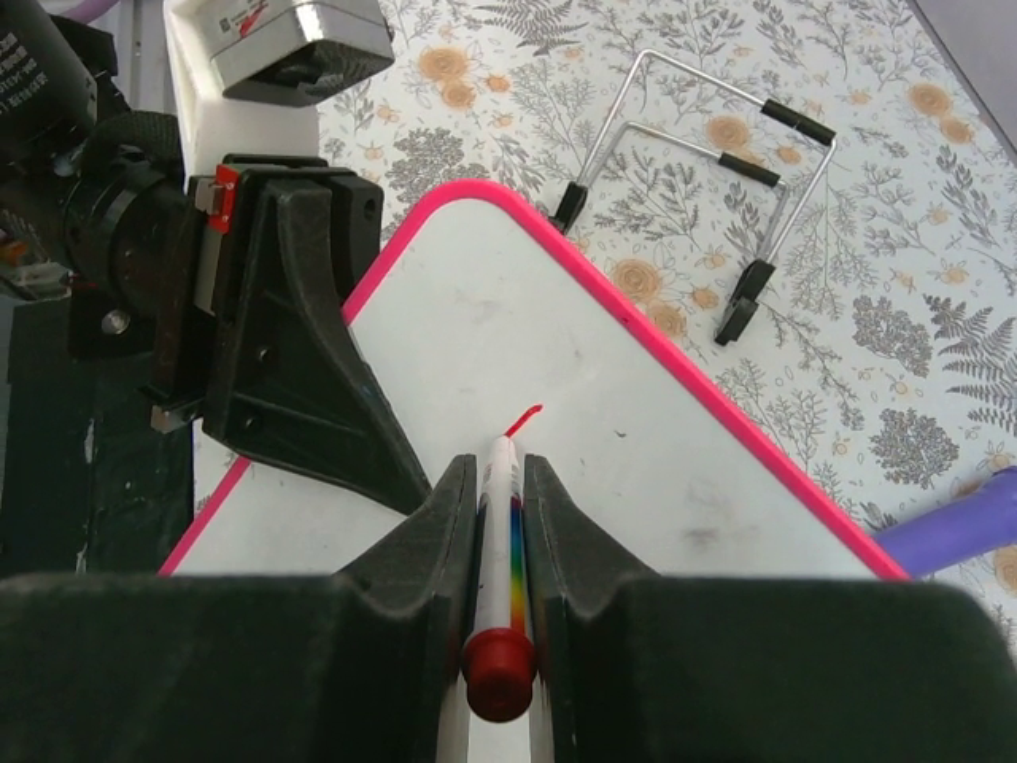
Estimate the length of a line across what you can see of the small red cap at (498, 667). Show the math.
Actual size ≈ 1.1 cm
Edges: (498, 628), (498, 720)
Size in pixels = 720 - 628 = 92 px
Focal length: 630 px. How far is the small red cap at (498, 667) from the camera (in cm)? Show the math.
Distance = focal length * actual size / size in pixels = 630 * 1.1 / 92 = 7.5 cm
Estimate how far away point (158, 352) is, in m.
0.21
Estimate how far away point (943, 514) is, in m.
0.39
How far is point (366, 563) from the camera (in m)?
0.09
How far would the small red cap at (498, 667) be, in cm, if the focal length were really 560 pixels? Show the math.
Distance = focal length * actual size / size in pixels = 560 * 1.1 / 92 = 6.7 cm
